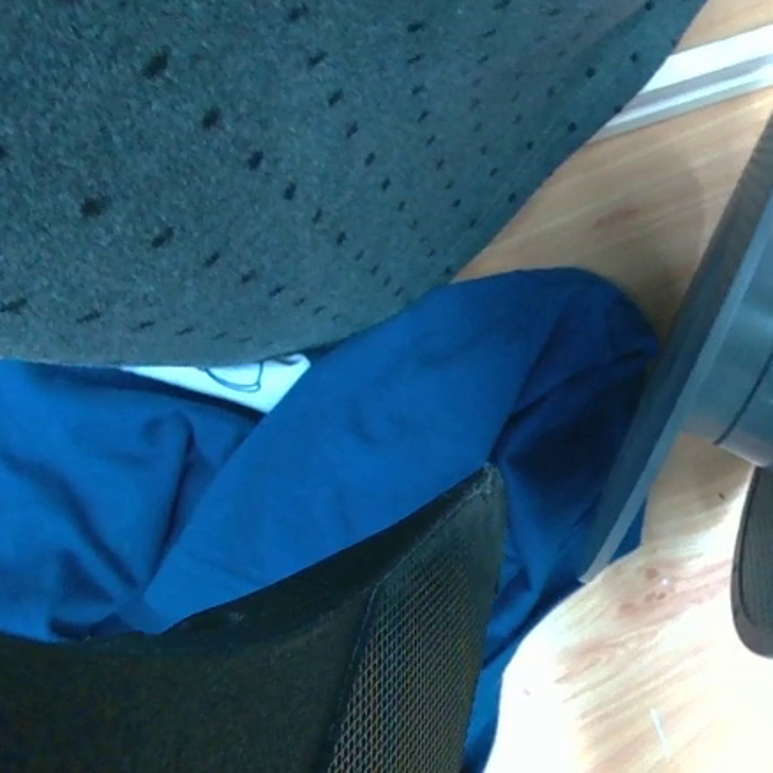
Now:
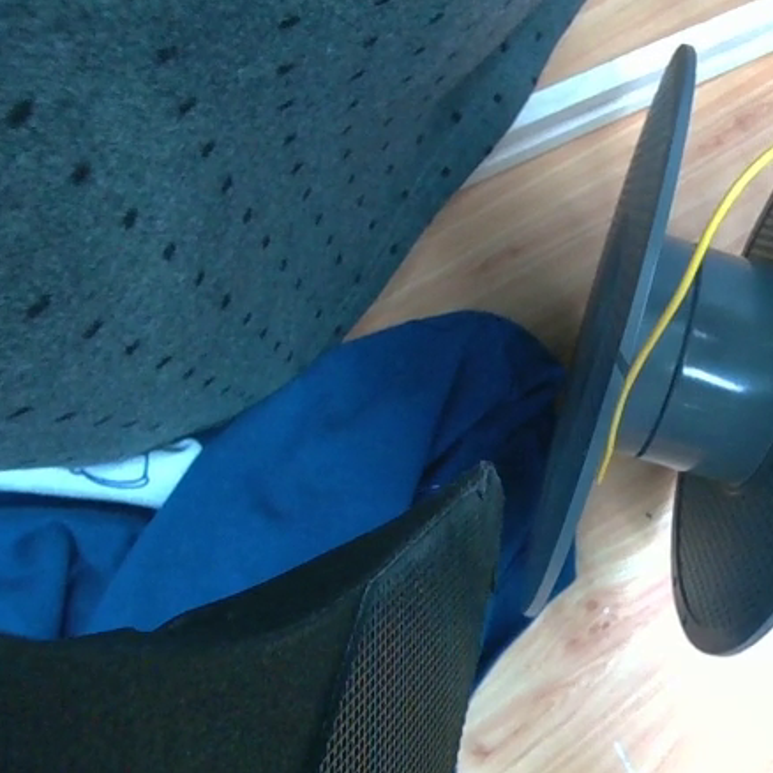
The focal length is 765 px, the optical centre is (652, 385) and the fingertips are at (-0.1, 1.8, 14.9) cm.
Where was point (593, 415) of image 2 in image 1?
[674, 396]
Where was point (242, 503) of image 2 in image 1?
[339, 423]
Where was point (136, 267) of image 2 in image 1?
[257, 205]
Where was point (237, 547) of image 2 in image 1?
[330, 462]
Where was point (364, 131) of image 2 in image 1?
[494, 83]
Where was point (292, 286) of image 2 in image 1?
[407, 227]
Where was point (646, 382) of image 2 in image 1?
[734, 372]
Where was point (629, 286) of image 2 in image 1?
[728, 276]
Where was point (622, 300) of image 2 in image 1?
[719, 289]
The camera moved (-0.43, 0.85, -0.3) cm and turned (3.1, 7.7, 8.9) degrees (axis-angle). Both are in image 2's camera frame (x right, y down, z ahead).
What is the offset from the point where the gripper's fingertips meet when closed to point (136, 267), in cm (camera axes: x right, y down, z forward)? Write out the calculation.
In image 1: (257, 205)
Lens distortion: small
Without the rotation = (257, 205) rotated by (-3.1, -7.7, -8.9) degrees = (99, 311)
Parallax in y = 311 − 267 = 44 px
Pixels from centre = 311 − 385 = -74 px
Depth = (focal length × move down − pixels from centre × move ahead) ÷ parallax = (765 × 0.85 − (-74) × (-0.3)) ÷ 44 = (650.25 − 22.2) ÷ 44 = 628.05 ÷ 44 = 14.3 cm
Right of the camera ≈ -9.8 cm
Down from the camera ≈ -2.2 cm
Offset = (right, down, depth) − fingertips = (-9.8, -2.2, 14.3) − (-0.1, 1.8, 14.9) = (-9.7, -4.0, -0.6) cm
Between the fingers? no
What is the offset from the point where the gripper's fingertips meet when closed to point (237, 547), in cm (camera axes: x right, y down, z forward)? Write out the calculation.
In image 1: (330, 462)
Lens distortion: small
Without the rotation = (330, 462) rotated by (-3.1, -7.7, -8.9) degrees = (219, 572)
Parallax in y = 572 − 547 = 25 px
Pixels from centre = 572 − 385 = 187 px
Depth = (focal length × move down − pixels from centre × move ahead) ÷ parallax = (765 × 0.85 − 187 × (-0.3)) ÷ 25 = (650.25 − (-56.1)) ÷ 25 = 706.35 ÷ 25 = 28.3 cm
Right of the camera ≈ -15.6 cm
Down from the camera ≈ 6.1 cm
Offset = (right, down, depth) − fingertips = (-15.6, 6.1, 28.3) − (-0.1, 1.8, 14.9) = (-15.5, 4.3, 13.4) cm
Between the fingers? no
